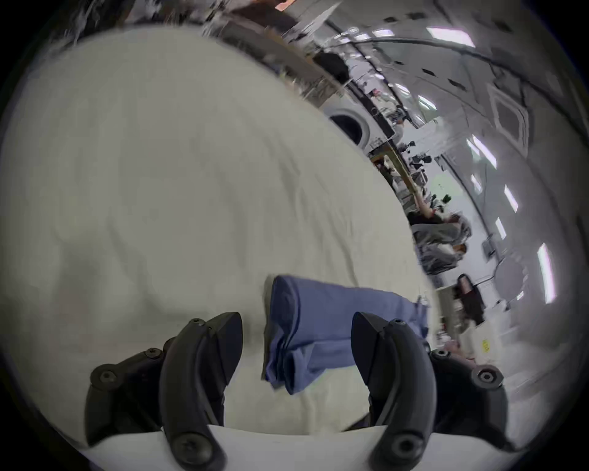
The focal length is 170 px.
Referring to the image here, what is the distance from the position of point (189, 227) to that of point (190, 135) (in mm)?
122

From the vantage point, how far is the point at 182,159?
147 millimetres

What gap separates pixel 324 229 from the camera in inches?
10.74

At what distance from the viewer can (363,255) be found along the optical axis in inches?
13.39

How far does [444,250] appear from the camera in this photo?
5.512 feet

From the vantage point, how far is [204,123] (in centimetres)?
18.4

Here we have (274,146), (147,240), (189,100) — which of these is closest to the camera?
(147,240)

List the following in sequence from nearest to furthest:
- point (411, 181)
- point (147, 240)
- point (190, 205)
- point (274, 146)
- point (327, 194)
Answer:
point (147, 240) < point (190, 205) < point (274, 146) < point (327, 194) < point (411, 181)

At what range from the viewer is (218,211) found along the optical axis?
15.9cm

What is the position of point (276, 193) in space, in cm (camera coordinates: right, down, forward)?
(-2.4, -5.7, 22.7)

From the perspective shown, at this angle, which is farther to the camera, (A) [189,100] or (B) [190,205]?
(A) [189,100]

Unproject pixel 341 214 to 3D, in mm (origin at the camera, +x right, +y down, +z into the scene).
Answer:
(94, -44, 341)

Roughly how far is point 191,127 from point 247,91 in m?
0.251

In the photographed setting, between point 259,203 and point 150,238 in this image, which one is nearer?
point 150,238

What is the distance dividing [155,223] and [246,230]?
0.290 feet

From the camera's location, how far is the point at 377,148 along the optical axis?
132.7 cm

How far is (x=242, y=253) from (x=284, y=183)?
13.3cm

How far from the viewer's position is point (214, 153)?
0.592 feet

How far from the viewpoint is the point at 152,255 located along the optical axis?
104 millimetres

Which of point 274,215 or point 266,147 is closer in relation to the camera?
point 274,215

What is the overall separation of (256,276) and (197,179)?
0.115 m

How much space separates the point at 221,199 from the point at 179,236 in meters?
0.059

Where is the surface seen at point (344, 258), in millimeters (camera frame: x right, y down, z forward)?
(82, 36, 281)
